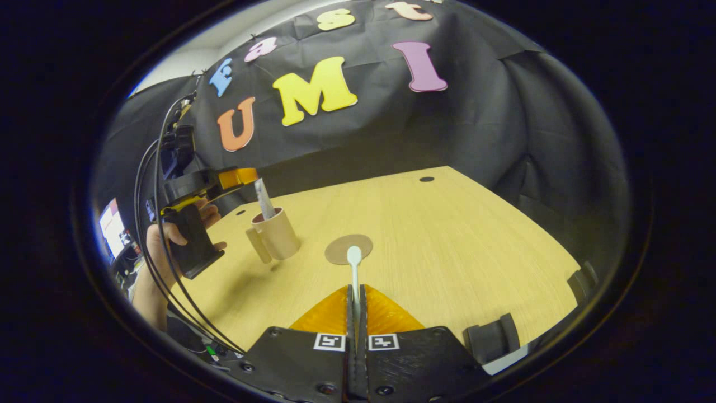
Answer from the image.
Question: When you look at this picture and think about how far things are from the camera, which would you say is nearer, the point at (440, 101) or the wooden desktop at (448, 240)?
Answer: wooden desktop at (448, 240)

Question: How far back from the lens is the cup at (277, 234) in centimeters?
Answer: 30.3

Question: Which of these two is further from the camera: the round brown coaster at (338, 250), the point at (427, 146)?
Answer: point at (427, 146)

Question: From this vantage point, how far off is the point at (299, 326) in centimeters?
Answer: 8.0

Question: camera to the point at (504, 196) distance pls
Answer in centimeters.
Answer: 62.8

